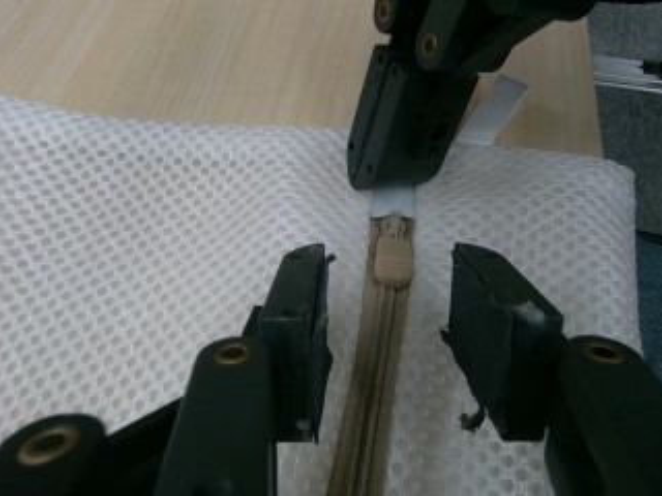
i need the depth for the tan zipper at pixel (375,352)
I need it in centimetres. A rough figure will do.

12 cm

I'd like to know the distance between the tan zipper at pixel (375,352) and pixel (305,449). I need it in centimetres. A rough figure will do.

3 cm

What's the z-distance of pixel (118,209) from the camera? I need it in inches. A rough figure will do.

5 in

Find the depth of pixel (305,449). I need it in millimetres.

102 mm

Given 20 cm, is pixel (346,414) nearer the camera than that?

Yes

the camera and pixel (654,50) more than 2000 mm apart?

No

